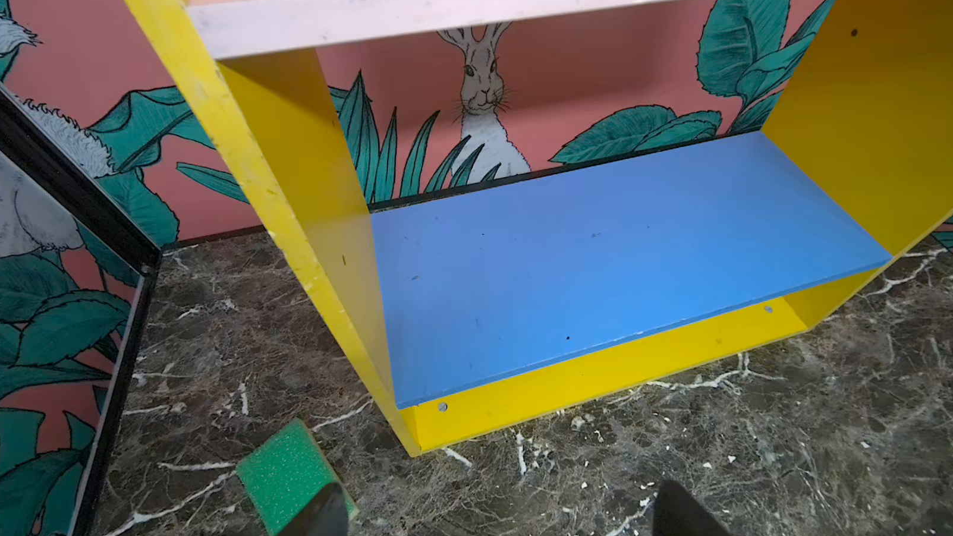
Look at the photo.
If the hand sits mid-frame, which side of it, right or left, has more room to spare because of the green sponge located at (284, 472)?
right
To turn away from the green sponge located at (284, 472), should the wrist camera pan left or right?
right
